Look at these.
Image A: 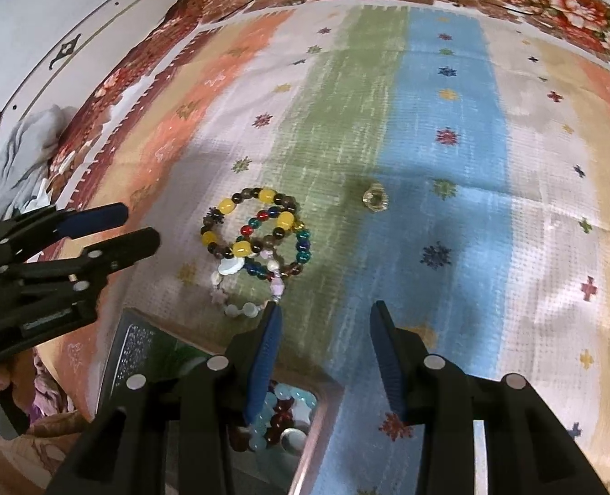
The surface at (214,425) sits 53 millimeters from the camera.
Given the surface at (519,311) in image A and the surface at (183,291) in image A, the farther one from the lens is the surface at (183,291) in image A.
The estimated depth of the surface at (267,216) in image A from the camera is 235 millimeters.
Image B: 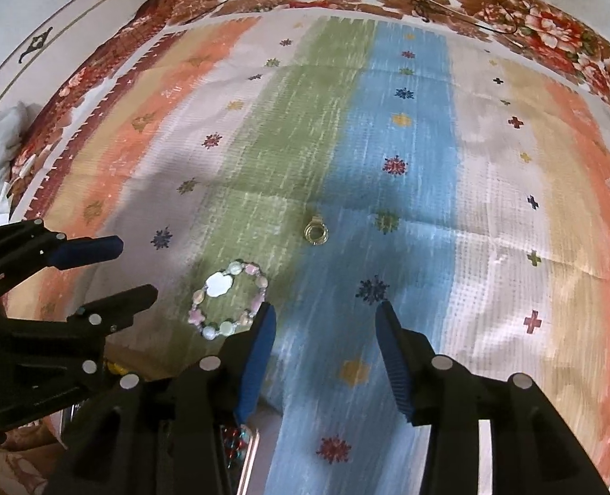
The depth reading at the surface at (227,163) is 263 millimeters.
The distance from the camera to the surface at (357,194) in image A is 221 millimeters.
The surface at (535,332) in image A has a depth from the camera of 140 millimeters.
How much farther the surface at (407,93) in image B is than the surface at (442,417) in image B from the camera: 228 millimeters.
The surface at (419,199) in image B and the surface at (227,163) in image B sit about 184 millimeters from each other.
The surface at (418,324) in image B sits 184 millimeters from the camera.
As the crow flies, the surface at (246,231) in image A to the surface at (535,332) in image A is 240 millimeters.
